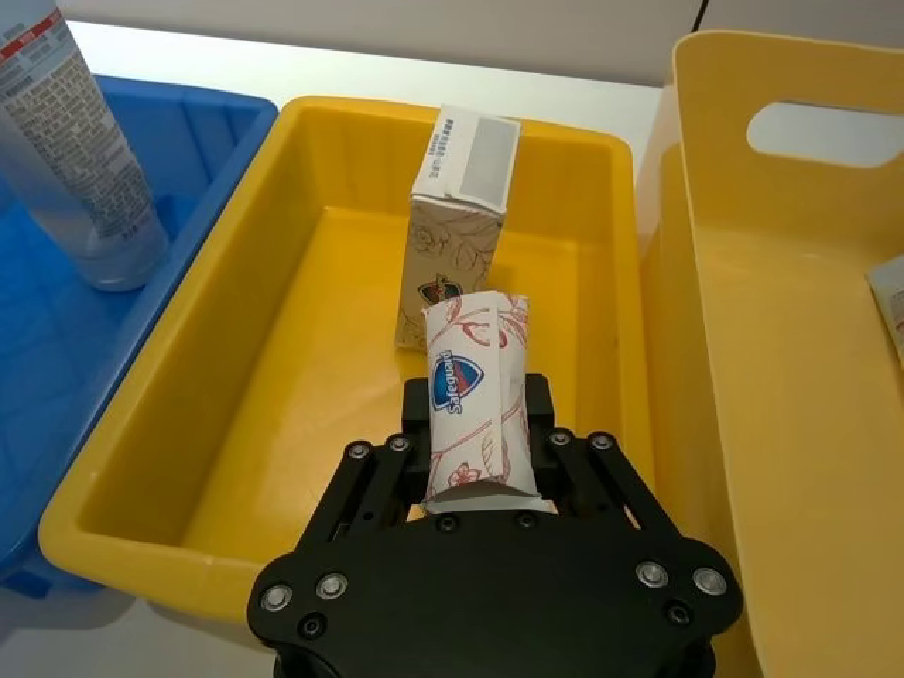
Do you know how wide the small cream carton seen at column 459, row 194 is? [centimeters] No need to be exact. Leave out the unit.

3

What depth would a depth sensor at the camera report for the small cream carton seen at column 459, row 194? [centimeters] No need to be exact. Leave out the unit.

17

how far away is the small cream carton seen at column 459, row 194 from the large yellow bin seen at column 777, row 384
[centimeters] No need to be exact. Leave out the unit.

21

